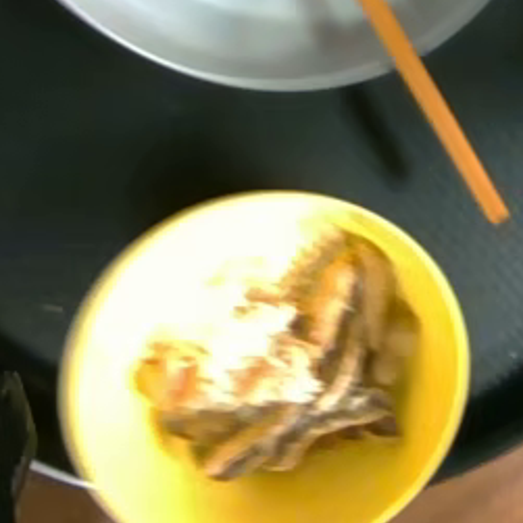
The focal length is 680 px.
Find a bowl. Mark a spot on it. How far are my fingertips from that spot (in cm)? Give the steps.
Where the fingertips would meet: at (357, 406), depth ≈ 9.5 cm
Bowl: at (324, 501), depth ≈ 22.1 cm
Forward = object depth - fingertip depth = 22.1 - 9.5 = 12.6 cm
Right of the fingertips ≈ -1.2 cm
Down from the fingertips ≈ 7.6 cm
Distance = √(forward² + right² + down²) = √(12.6² + (-1.2)² + 7.6²) = 14.8 cm
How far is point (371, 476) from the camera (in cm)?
22.3
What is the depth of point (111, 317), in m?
0.222
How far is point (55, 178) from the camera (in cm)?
22.5
